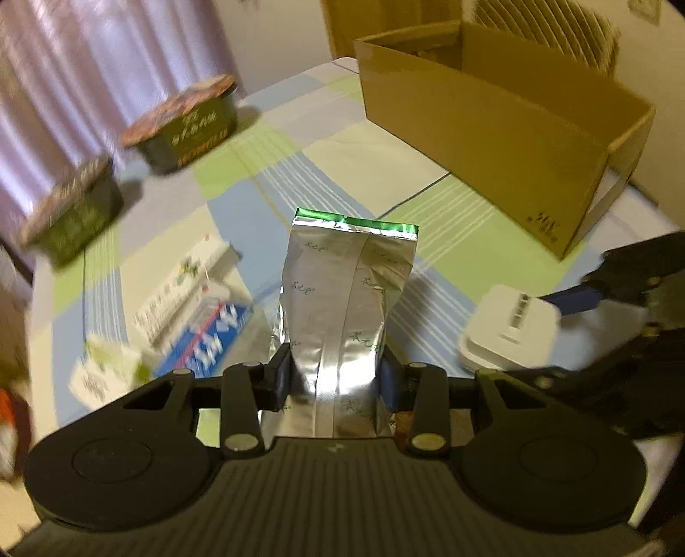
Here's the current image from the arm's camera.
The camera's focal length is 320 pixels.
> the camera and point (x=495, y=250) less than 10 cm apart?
no
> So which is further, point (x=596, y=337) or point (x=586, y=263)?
point (x=586, y=263)
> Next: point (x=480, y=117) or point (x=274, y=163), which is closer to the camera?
point (x=480, y=117)
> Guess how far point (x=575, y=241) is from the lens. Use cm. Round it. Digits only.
24
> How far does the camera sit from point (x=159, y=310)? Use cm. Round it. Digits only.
26
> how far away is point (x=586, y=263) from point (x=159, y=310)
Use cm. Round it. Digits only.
41
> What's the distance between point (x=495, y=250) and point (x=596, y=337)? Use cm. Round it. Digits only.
13
